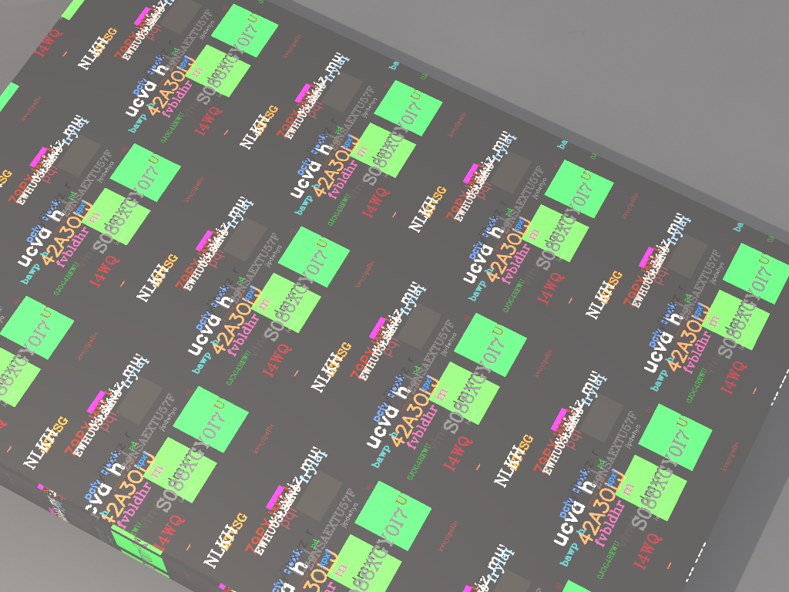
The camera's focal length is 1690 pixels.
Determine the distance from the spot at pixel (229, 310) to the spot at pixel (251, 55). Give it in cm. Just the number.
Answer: 8.7
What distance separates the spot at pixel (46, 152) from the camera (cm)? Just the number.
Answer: 50.8
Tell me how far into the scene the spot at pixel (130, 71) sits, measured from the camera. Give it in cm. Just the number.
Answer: 52.1
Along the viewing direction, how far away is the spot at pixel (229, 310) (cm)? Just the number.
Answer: 48.7
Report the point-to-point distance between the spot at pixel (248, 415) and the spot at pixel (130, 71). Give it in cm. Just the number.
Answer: 12.0
